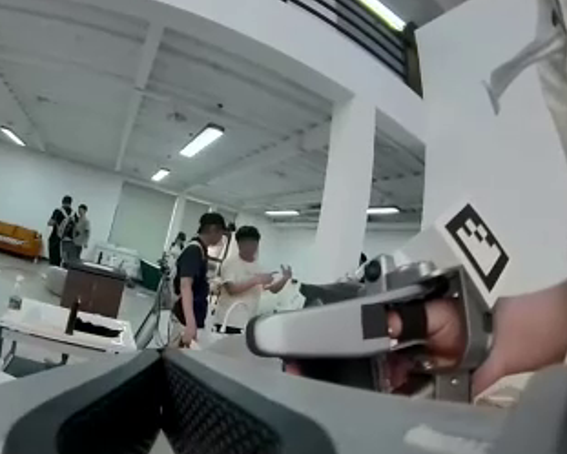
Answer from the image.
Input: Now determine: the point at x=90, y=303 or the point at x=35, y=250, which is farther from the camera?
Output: the point at x=35, y=250
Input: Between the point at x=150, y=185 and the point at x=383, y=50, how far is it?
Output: 4.06 meters
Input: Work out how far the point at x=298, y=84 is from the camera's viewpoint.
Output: 2.47 meters
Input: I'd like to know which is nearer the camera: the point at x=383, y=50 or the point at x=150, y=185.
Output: the point at x=383, y=50
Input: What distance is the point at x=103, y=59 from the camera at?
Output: 2.01 meters
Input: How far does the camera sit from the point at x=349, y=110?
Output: 2.15 meters
